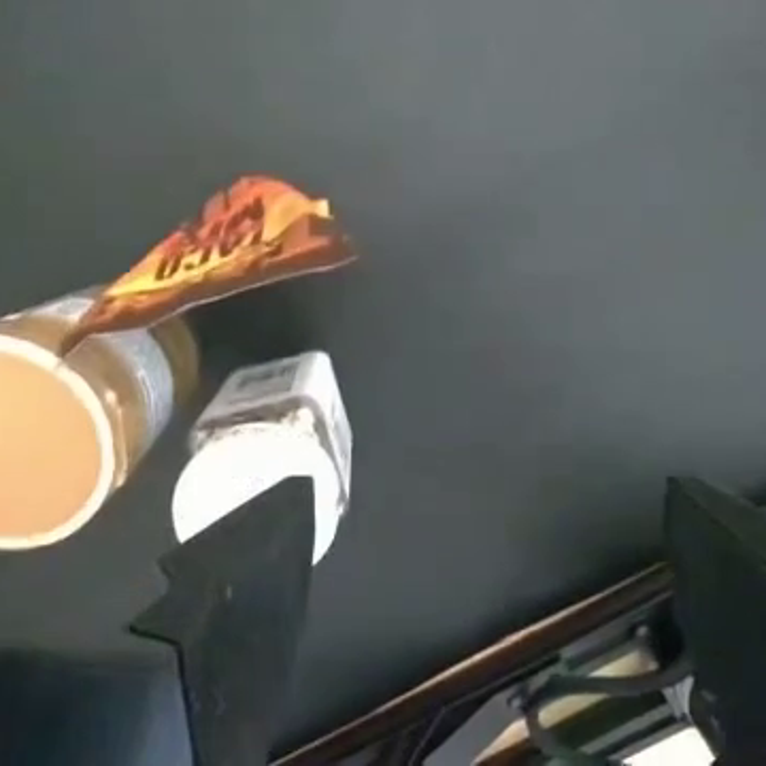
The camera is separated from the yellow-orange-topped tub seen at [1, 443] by 166 millimeters.
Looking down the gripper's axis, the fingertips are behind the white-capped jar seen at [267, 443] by 71 millimeters.
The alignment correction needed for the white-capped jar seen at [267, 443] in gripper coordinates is 47 millimeters left and 23 millimeters down.
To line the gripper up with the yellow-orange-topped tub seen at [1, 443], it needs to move 108 millimeters left.
